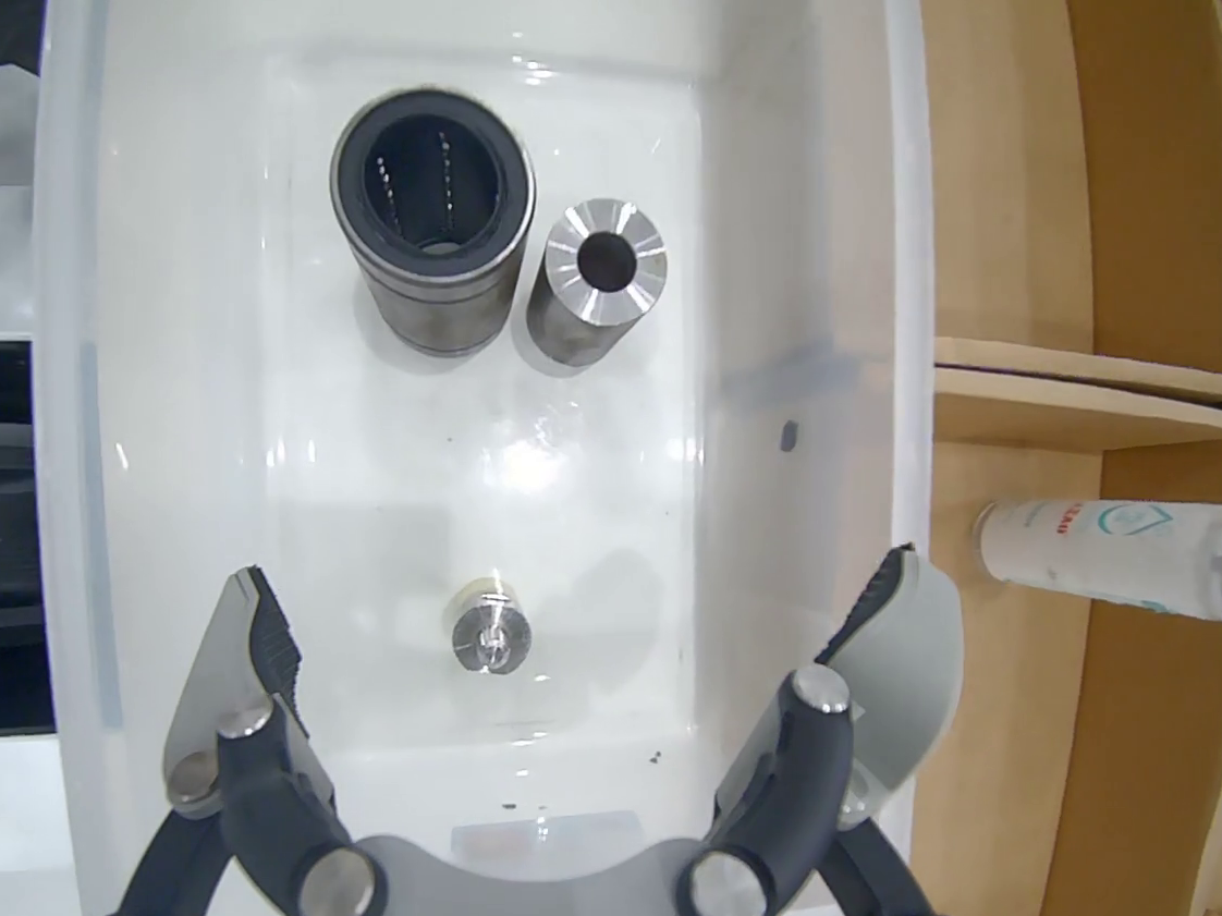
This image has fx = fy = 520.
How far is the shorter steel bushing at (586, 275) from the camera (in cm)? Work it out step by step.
True size ≈ 3.7 cm
Endpoints: (547, 236), (635, 324)
Size in the image = √((635 − 547)² + (324 − 236)²) = 124 px
Distance = focal length × true size ÷ size in the image = 520 × 3.7 ÷ 124 = 15.5 cm
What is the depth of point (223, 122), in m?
0.18
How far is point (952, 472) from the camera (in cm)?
23.1
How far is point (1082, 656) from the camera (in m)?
0.25
